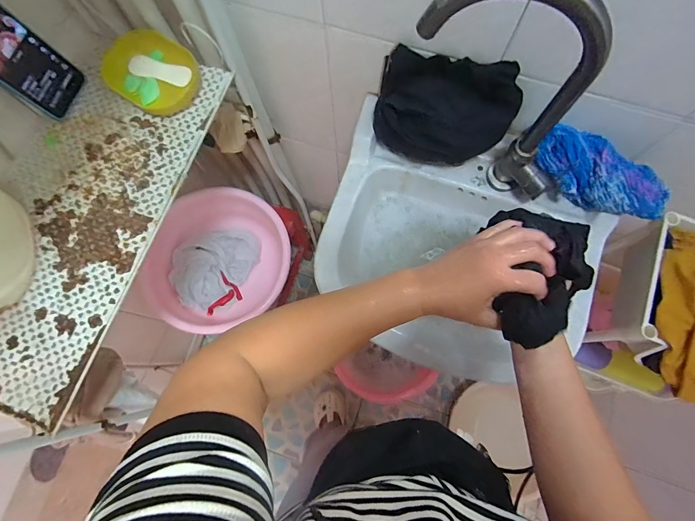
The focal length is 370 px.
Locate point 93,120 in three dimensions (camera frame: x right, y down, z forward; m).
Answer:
(-0.375, -0.207, 0.551)

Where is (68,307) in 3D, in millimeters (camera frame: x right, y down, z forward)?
(-358, 60, 474)

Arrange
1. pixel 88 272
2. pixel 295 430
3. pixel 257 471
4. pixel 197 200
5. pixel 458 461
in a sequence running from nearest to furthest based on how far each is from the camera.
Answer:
pixel 257 471 → pixel 458 461 → pixel 88 272 → pixel 197 200 → pixel 295 430

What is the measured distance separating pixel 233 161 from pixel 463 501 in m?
0.987

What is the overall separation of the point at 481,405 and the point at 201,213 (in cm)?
110.4

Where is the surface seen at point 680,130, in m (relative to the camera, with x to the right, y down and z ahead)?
(0.485, -0.189, 0.538)

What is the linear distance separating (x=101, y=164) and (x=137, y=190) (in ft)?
0.239

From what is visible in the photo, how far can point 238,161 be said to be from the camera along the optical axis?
105.1cm

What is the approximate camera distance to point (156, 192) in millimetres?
510

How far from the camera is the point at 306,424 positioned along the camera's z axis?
1.317 m

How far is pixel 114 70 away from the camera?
543mm

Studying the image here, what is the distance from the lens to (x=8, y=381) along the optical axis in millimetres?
453

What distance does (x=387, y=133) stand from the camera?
60.4 centimetres

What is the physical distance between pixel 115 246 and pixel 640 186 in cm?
73.6

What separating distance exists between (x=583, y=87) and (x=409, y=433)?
439 mm

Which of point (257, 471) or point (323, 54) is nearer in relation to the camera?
point (257, 471)

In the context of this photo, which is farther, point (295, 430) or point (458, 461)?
point (295, 430)

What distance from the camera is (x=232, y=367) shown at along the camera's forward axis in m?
0.280

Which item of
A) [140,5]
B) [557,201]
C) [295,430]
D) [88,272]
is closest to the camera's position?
[88,272]

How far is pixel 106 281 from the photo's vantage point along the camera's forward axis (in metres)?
0.479

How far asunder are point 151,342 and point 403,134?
3.132ft

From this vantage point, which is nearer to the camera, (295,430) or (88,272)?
(88,272)

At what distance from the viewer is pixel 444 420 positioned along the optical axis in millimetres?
1320
